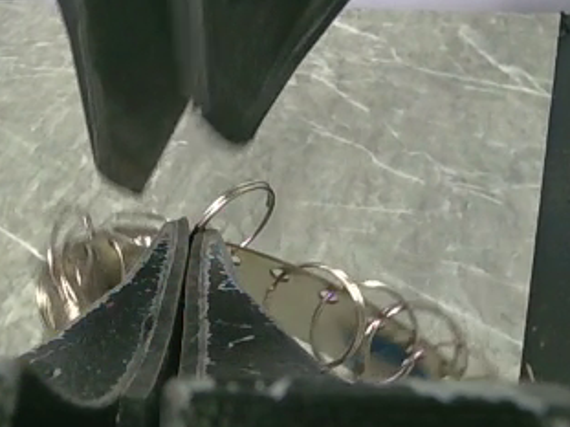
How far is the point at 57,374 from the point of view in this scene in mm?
75

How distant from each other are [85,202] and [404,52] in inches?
12.70

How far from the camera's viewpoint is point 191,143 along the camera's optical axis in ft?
1.941

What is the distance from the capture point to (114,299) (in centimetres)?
10.1

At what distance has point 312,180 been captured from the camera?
1.767 feet

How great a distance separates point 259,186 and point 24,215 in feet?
0.605

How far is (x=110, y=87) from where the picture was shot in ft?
0.620

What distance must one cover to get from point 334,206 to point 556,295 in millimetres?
155

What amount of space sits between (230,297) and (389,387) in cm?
7.1

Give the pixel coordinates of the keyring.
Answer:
[354, 308]

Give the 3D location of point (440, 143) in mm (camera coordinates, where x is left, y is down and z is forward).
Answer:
(-117, -54, 555)

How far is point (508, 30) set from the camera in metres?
0.677

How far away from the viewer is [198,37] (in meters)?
0.152

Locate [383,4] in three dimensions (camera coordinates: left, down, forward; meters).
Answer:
(-0.110, -0.233, 0.796)

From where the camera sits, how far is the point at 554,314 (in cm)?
42.7

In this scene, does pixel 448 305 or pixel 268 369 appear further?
pixel 448 305

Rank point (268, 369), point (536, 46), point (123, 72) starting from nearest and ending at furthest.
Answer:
1. point (268, 369)
2. point (123, 72)
3. point (536, 46)

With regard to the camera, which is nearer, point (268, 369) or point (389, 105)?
point (268, 369)
